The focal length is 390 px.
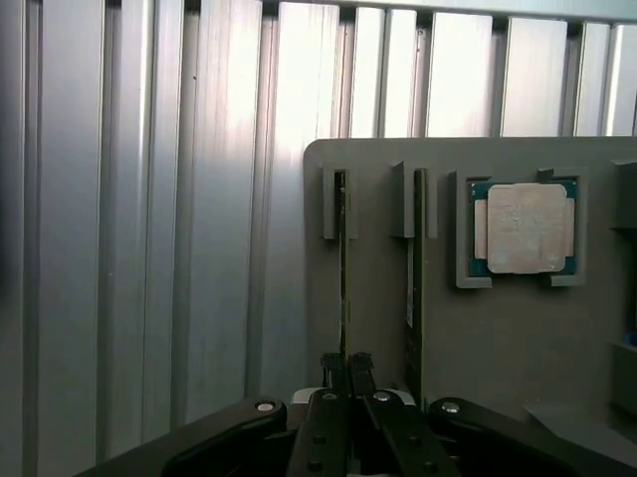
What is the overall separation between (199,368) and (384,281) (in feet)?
0.356

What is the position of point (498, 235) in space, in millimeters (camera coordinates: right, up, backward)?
(86, 4, -187)

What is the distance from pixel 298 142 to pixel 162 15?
9.6 cm

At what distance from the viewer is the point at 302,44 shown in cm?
20.1

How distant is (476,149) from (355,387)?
0.461 feet

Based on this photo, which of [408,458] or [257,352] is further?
[257,352]

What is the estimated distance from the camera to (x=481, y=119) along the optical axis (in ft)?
0.671

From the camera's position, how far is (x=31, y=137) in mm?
201

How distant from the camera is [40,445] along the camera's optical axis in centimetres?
21.0

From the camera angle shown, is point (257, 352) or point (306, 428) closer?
point (306, 428)

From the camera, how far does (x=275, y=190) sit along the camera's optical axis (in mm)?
203

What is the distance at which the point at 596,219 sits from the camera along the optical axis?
20.0 centimetres

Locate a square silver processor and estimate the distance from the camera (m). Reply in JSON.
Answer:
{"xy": [523, 229], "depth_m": 0.186}

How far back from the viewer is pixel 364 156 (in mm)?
198

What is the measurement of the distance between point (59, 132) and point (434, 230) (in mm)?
195

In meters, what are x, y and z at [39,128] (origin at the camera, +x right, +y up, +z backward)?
(-0.144, 0.060, -0.201)

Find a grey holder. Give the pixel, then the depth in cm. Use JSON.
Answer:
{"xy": [378, 267], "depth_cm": 19.8}

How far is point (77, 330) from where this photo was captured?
20.6 centimetres

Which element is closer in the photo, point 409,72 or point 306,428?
point 306,428
